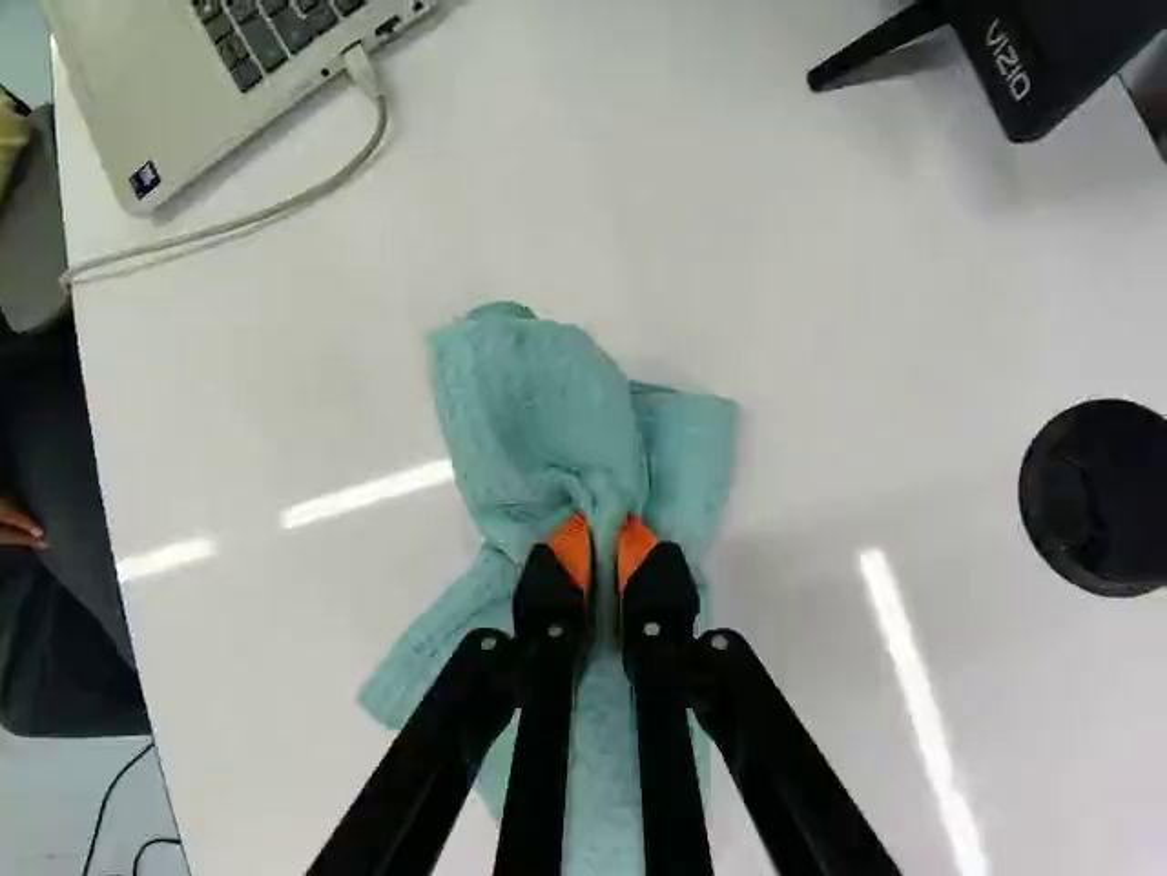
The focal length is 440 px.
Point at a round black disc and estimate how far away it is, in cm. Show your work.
Location: (1089, 497)
Edges: (1092, 402), (1092, 592)
Apparent span = 592 - 402 = 190 px
Real span ≈ 8.7 cm
Distance from the camera = focal length · real span / apparent span = 440 · 8.7 / 190 = 20.1 cm
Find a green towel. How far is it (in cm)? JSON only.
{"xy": [522, 411], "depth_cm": 16.7}
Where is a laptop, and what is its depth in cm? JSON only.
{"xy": [210, 84], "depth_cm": 24.0}
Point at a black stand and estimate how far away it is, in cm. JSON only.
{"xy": [887, 41], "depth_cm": 19.9}
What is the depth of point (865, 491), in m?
0.204
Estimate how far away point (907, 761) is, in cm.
19.3
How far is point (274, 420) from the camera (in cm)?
23.0
